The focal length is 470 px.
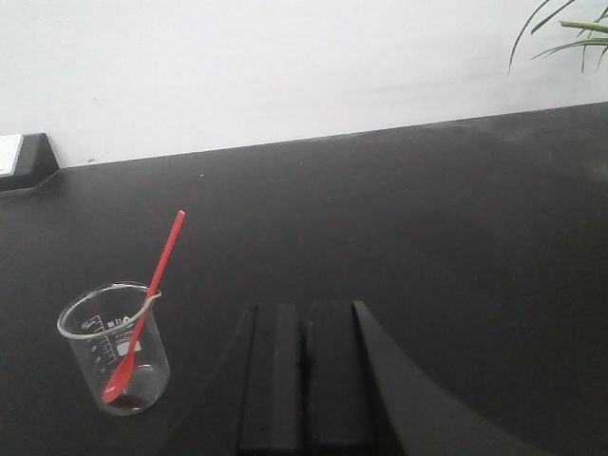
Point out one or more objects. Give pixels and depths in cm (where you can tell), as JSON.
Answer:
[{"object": "desk", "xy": [427, 218], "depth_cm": 55.2}, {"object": "beaker", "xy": [115, 347]}]

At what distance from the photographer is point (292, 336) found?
0.098m

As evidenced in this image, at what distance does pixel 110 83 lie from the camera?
2.617 ft

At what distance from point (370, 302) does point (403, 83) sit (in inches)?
20.75

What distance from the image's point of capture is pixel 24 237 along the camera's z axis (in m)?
0.622

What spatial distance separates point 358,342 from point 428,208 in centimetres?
49.9

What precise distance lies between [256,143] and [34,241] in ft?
1.311

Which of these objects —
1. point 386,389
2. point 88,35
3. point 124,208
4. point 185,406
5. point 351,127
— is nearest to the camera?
point 386,389

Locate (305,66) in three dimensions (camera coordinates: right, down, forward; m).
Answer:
(0.001, -0.249, 0.807)

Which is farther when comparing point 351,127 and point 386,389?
point 351,127

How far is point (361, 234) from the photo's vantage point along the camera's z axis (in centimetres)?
53.7

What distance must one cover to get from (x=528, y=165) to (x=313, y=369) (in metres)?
0.650

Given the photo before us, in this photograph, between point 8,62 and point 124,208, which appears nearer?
point 124,208

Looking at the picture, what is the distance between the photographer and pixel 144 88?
806 mm

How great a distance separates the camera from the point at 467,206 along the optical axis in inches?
22.37

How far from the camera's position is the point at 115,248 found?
570 millimetres

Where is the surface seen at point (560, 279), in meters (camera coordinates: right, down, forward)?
(0.229, 0.061, 0.424)

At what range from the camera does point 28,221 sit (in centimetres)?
66.6
